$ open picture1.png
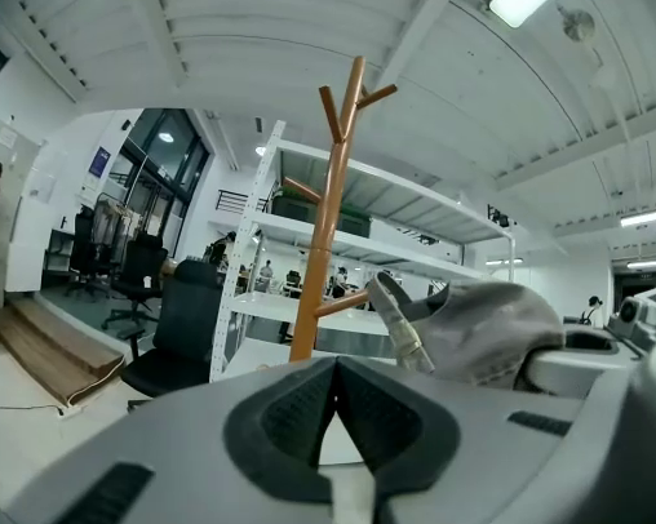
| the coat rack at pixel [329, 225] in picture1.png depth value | 0.276 meters |
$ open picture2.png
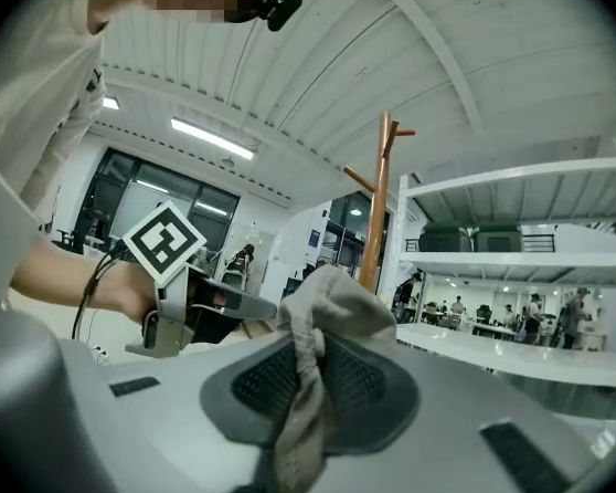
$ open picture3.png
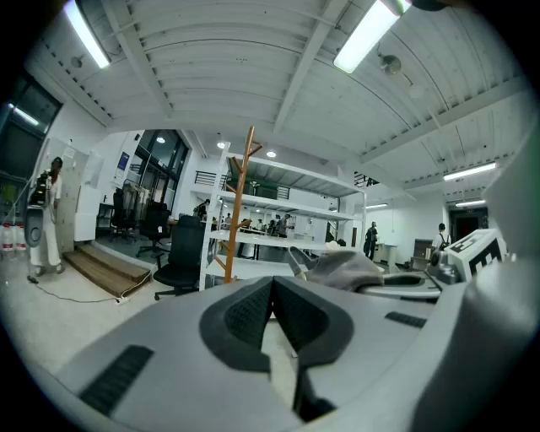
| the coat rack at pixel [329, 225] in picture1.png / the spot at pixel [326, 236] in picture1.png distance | 0.018 meters |
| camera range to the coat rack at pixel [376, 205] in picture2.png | 0.345 meters |
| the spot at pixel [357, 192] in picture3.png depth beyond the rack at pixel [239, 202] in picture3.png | 1.046 meters |
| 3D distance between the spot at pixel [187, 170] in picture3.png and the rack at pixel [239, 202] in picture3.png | 6.460 meters |
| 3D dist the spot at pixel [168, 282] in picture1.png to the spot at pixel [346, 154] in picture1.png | 1.531 meters |
